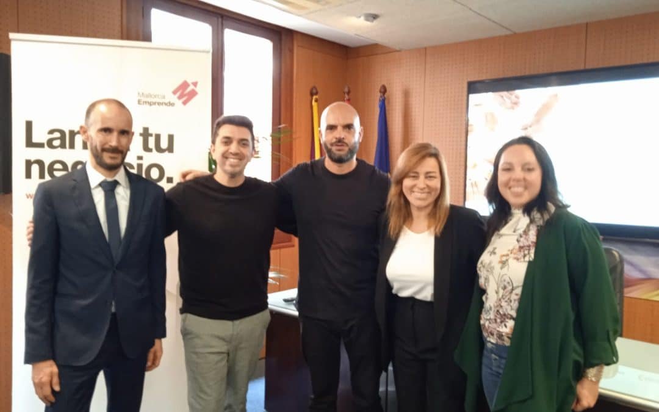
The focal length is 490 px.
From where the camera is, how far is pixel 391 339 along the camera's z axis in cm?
200

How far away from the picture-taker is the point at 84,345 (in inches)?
65.6

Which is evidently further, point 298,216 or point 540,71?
point 540,71

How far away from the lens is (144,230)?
5.86ft

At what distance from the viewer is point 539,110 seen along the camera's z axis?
12.0ft

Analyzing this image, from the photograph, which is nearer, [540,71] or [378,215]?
[378,215]

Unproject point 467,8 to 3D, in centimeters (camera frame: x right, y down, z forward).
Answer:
(92, -131, 327)

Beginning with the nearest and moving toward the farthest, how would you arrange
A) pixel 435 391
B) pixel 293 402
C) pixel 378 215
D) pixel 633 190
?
pixel 435 391 < pixel 378 215 < pixel 293 402 < pixel 633 190

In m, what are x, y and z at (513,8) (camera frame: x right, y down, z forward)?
(1.22, -1.30, 3.25)

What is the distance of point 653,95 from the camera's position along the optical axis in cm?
316

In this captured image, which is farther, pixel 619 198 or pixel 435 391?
pixel 619 198

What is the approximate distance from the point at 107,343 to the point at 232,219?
642 millimetres

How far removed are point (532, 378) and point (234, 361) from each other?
3.82 ft

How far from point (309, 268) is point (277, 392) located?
40.0 inches

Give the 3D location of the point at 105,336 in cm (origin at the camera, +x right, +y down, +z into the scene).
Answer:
(-77, 45, 169)

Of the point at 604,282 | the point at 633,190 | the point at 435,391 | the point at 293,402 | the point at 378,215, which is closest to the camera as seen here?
the point at 604,282

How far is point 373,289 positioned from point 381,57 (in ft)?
10.5

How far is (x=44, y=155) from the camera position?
242cm

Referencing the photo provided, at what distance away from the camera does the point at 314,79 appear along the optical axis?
467cm

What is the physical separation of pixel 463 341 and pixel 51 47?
2329mm

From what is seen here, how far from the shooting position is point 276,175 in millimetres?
4453

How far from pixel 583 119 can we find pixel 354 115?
202cm

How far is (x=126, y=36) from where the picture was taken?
3.34 m
